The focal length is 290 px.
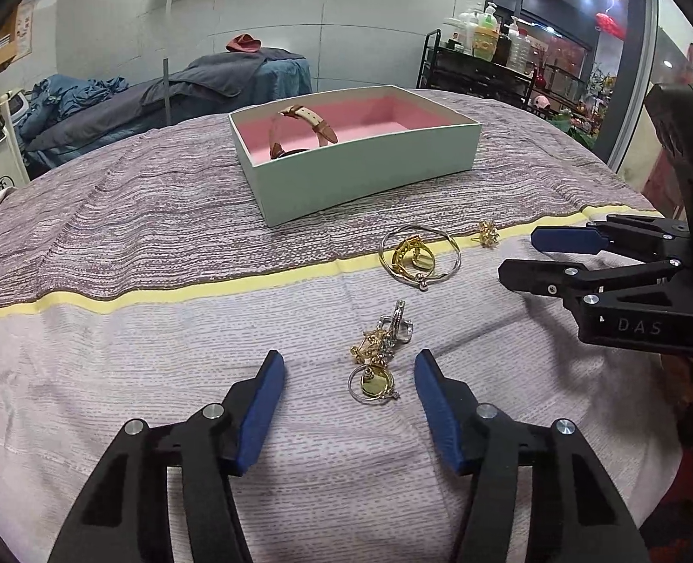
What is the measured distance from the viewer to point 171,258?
166 mm

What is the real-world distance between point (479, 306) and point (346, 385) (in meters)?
0.081

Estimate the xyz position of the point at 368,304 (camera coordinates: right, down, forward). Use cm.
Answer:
(1.1, 1.2, 14.6)

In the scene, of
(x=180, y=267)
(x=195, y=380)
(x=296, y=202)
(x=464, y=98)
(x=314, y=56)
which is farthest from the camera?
(x=314, y=56)

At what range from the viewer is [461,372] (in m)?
0.117

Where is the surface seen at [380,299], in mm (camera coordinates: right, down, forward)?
(18, 9, 148)

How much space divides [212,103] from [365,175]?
29.77 inches

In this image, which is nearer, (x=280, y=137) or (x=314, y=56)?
(x=280, y=137)

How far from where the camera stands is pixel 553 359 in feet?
0.375

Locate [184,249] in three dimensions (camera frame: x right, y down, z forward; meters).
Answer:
(-0.110, -0.022, 0.172)

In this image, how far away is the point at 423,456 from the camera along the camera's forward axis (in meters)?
0.086

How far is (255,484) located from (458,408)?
0.245 feet

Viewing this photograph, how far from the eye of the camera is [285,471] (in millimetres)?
83

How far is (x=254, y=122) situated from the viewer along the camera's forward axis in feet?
0.829

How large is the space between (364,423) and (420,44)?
1453 mm

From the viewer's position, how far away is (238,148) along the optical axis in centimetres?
22.1

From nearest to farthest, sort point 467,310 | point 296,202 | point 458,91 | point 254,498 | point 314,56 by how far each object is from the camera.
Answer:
point 254,498
point 467,310
point 296,202
point 458,91
point 314,56

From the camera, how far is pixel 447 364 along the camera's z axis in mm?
120

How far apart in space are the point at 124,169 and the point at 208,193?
6.72 inches

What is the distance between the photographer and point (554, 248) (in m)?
0.155

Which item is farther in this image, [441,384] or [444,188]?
[444,188]

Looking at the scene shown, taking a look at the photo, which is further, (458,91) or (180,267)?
(458,91)

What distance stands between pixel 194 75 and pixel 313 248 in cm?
83.3
